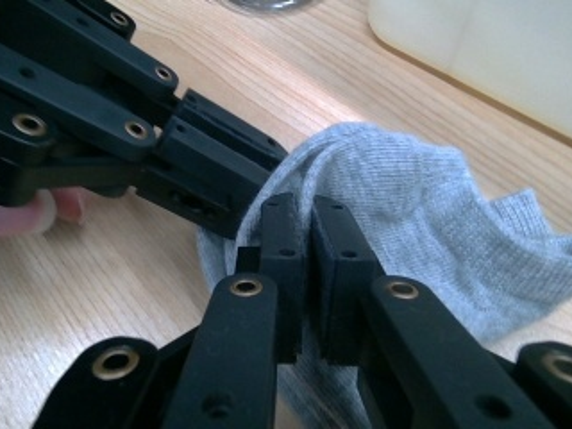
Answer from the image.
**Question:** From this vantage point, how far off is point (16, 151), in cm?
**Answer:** 7.2 centimetres

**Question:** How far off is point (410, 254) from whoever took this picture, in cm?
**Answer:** 9.9 centimetres

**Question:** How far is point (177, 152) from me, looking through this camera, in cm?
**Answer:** 8.4 centimetres

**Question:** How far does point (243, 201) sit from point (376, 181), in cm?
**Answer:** 3.2 centimetres

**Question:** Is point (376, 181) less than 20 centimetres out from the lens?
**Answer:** yes

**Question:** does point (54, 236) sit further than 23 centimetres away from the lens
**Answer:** no

